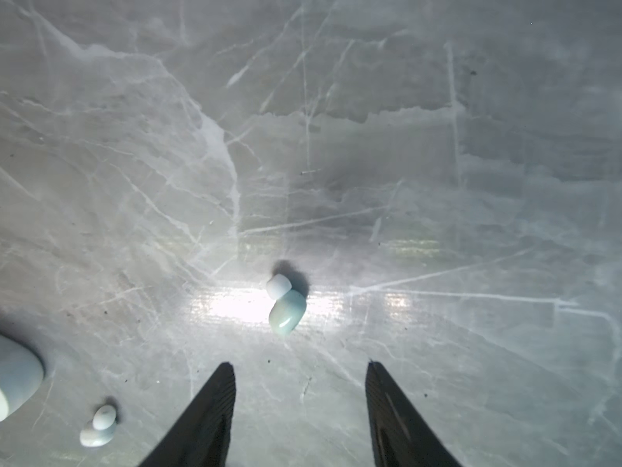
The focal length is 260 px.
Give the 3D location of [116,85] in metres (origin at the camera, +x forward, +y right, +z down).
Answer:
(0.112, -0.087, -0.062)

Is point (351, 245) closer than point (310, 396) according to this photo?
Yes

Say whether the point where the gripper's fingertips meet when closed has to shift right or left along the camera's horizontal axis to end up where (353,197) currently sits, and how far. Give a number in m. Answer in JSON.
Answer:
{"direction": "right", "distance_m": 0.024}

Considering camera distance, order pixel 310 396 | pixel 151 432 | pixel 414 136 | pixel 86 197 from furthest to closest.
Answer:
pixel 151 432 > pixel 310 396 > pixel 86 197 > pixel 414 136

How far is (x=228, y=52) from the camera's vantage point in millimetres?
104

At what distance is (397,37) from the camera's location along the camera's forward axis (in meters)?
0.098

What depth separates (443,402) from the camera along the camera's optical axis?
0.480 ft

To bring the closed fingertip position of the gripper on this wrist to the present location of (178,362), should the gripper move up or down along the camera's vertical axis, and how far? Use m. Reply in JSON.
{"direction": "down", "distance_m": 0.025}

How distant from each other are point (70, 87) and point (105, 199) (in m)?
0.049

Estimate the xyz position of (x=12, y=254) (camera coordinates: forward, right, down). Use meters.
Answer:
(0.146, -0.175, 0.012)

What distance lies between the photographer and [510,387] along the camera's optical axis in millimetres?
139

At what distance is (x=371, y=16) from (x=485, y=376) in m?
0.164

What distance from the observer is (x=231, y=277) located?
13.5cm

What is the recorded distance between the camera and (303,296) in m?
0.130

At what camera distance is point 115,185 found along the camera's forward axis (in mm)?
126

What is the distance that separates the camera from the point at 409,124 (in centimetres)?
10.6

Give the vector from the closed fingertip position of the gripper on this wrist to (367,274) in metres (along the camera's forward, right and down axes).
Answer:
(0.032, 0.032, -0.029)

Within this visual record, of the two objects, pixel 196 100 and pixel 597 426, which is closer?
pixel 196 100

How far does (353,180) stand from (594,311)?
0.120 meters

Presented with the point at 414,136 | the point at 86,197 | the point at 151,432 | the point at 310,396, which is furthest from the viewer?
the point at 151,432

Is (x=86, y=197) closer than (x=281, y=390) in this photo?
Yes

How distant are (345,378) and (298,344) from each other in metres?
0.032

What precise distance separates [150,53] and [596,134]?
0.179m

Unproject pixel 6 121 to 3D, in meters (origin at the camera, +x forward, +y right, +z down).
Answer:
(0.122, -0.151, -0.052)

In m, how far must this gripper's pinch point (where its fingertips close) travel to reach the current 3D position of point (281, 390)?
0.072

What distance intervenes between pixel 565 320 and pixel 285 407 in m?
0.148

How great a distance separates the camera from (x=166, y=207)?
12.7 centimetres
